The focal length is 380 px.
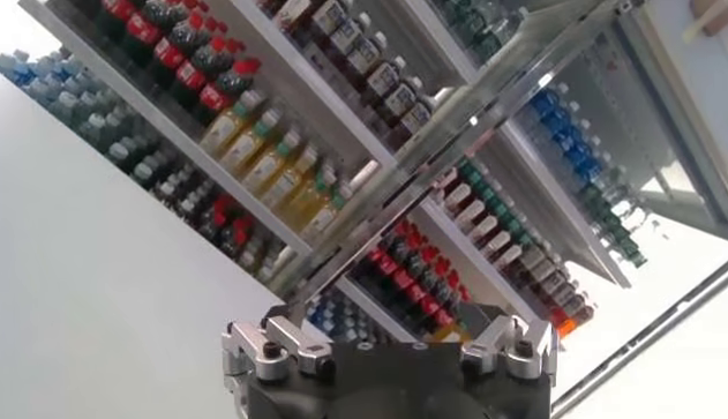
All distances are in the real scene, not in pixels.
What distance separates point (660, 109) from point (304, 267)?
122.0cm

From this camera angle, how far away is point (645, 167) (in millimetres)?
1539

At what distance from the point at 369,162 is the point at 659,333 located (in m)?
1.135

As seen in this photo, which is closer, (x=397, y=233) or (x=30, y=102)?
(x=30, y=102)

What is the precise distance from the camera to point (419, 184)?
3.236 ft

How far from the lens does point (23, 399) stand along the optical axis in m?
0.242

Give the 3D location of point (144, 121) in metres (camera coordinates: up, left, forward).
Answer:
(0.264, 0.661, 1.140)

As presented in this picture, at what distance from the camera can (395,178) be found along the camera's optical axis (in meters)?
1.046

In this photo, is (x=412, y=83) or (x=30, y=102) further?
(x=412, y=83)

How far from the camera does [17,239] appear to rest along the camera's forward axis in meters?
0.319

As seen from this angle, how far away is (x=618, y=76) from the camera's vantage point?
50.70 inches

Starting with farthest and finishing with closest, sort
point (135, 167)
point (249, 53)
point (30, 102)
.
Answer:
point (249, 53) > point (135, 167) > point (30, 102)

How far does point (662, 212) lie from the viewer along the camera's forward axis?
1551mm

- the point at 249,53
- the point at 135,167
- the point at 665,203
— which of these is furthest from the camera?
the point at 665,203

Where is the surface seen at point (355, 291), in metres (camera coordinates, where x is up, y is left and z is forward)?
(-0.252, 0.025, 1.165)

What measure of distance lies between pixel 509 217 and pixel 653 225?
67.1cm

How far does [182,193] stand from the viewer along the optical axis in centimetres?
107.3

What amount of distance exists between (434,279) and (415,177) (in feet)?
1.313

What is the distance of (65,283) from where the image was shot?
32.4 cm

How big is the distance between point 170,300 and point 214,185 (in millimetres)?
812

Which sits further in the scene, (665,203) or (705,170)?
(665,203)

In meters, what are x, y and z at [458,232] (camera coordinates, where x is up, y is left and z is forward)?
(-0.072, -0.295, 1.179)

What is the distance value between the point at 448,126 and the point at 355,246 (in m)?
0.410
